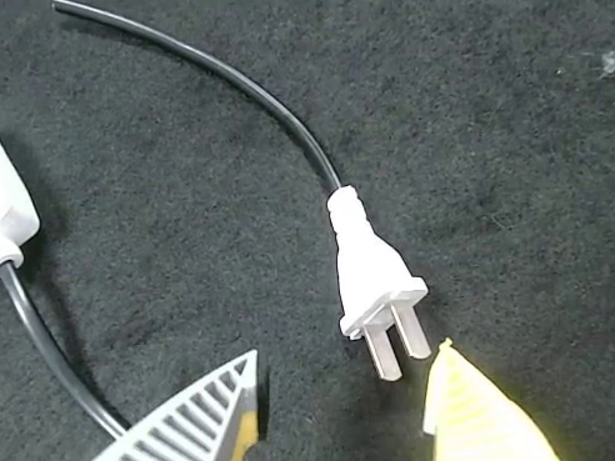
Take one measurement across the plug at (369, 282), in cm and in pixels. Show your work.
Physical span ≈ 2.1 cm
Edge pixels: (338, 286), (419, 278)
Span in pixels = sqrt((419 - 338)^2 + (286 - 278)^2) = 81 px
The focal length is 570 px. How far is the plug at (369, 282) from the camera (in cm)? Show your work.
Distance = focal length * physical span / span in pixels = 570 * 2.1 / 81 = 14.8 cm
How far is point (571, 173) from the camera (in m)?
0.16
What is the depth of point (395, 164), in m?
0.17
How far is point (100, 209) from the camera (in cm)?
18.1
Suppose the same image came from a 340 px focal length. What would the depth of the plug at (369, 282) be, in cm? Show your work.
Distance = focal length * physical span / span in pixels = 340 * 2.1 / 81 = 8.8 cm
